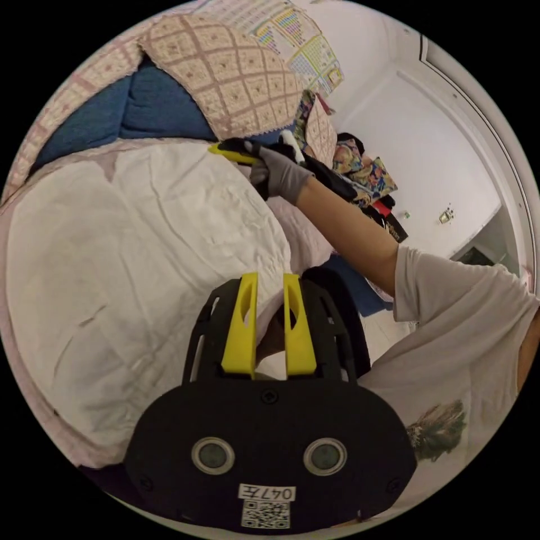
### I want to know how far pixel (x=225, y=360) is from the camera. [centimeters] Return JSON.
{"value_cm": 6.4}

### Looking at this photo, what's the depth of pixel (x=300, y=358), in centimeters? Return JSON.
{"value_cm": 6.5}

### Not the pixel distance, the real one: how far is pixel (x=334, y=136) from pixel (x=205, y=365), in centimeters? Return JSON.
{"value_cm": 224.0}

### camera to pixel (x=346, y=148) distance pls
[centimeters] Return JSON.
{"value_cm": 158.1}

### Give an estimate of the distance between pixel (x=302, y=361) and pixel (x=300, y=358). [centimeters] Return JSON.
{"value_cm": 0.2}

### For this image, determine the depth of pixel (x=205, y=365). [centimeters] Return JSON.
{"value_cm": 6.1}

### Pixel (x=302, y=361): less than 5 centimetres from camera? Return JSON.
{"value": false}

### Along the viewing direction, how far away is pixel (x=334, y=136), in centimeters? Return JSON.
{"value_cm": 135.7}

